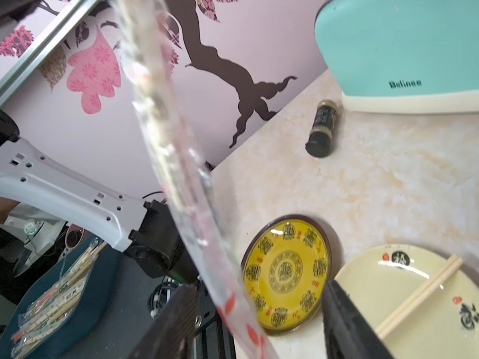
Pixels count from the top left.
In gripper coordinates, the vertical delta from the gripper's pointing axis to the blue-green toaster located at column 431, row 25 is six centimetres up.
Horizontally, the blue-green toaster located at column 431, row 25 is offset from the gripper to the right.
The blue-green toaster located at column 431, row 25 lies ahead of the gripper tips, along the gripper axis, by twenty-six centimetres.
